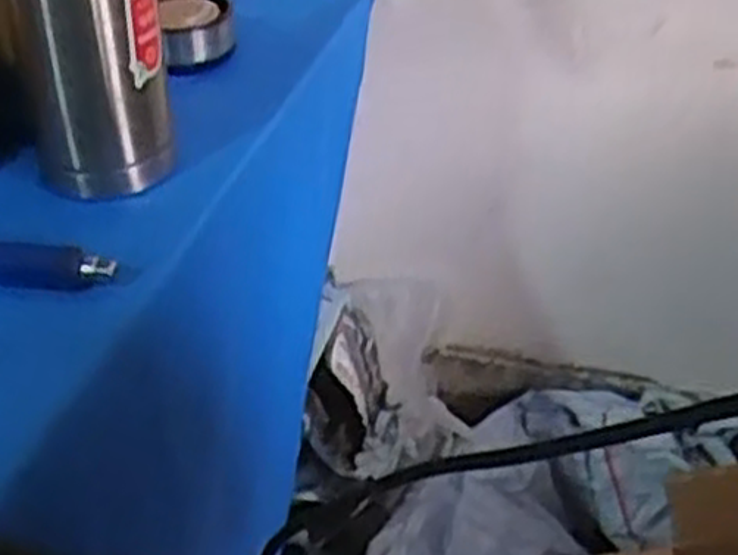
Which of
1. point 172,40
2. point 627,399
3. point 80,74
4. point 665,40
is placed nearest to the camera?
point 80,74

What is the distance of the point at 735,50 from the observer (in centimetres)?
80.4

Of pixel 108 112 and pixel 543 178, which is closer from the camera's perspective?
pixel 108 112

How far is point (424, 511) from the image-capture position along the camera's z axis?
3.150ft

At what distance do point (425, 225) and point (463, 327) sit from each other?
115 mm

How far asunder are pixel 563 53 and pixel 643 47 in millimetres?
55

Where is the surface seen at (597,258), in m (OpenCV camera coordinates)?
(0.187, -0.015, 0.940)

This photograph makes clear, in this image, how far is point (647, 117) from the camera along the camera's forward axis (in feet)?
2.795

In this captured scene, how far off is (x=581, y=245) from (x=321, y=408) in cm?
25.7

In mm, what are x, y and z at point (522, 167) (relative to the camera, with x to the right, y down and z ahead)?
(118, -85, 884)

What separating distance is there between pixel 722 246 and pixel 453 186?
21.9cm

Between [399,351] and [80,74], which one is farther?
[399,351]

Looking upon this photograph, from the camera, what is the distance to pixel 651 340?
97.0 centimetres

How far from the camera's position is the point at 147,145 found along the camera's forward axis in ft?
2.003

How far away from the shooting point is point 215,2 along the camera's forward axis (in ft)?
2.456

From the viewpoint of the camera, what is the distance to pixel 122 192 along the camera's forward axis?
2.011 feet

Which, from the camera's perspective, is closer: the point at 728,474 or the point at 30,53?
the point at 30,53

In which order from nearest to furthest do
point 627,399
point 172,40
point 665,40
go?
point 172,40 → point 665,40 → point 627,399

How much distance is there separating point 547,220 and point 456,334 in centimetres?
14.7

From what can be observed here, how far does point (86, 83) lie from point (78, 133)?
0.028 meters

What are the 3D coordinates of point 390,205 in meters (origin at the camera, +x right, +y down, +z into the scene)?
(0.017, -0.059, 0.932)

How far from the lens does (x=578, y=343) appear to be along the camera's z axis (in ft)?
3.210

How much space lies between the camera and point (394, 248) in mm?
956
